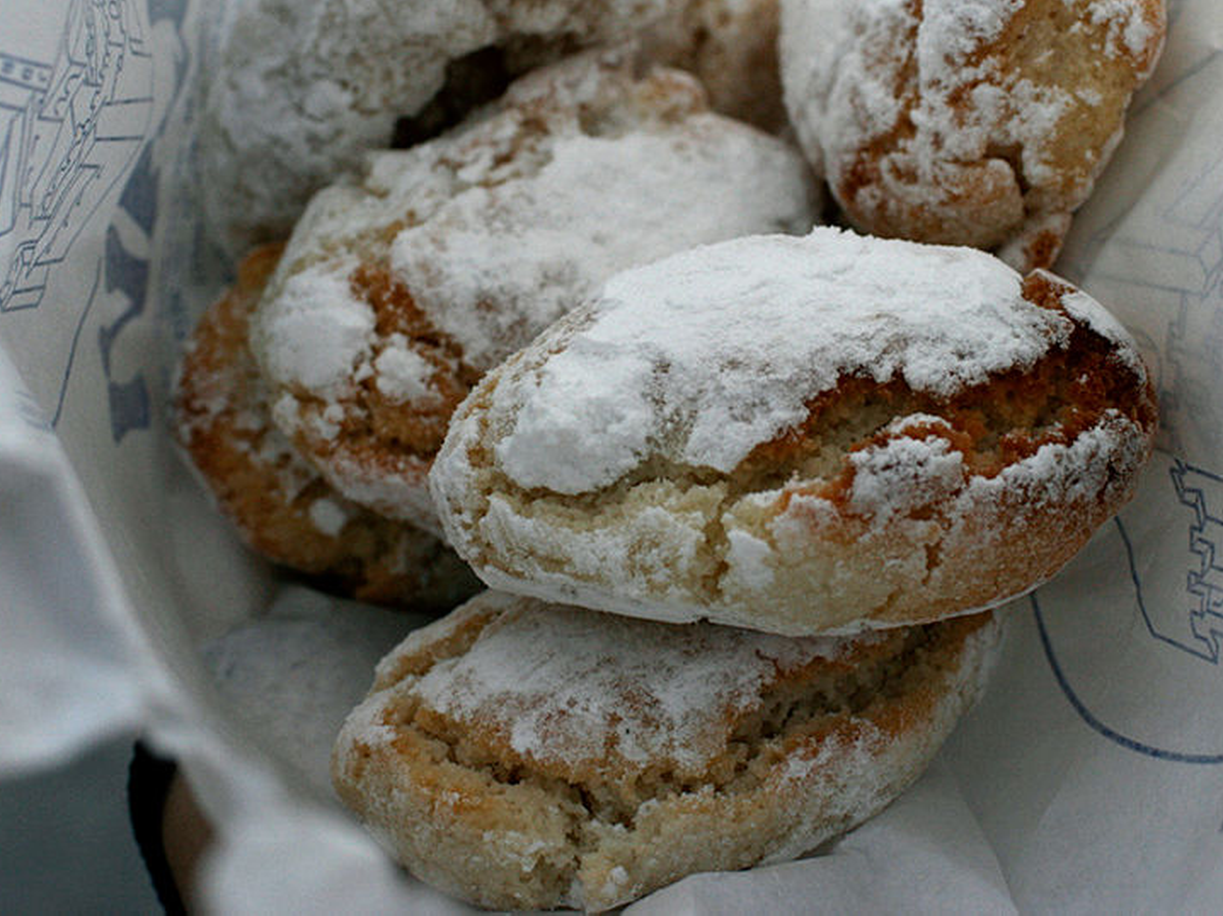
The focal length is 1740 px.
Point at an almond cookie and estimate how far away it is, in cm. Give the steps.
Pixel: (799, 438)
Edge pixels: (431, 475), (1148, 402)
Apparent span = sqrt((1148 - 431)**2 + (475 - 402)**2) = 721 px
True span ~ 6.8 cm
Depth = focal length * true span / apparent span = 1740 * 6.8 / 721 = 16.4 cm
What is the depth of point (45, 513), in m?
0.130
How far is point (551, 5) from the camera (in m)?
0.206
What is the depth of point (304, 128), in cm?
21.4
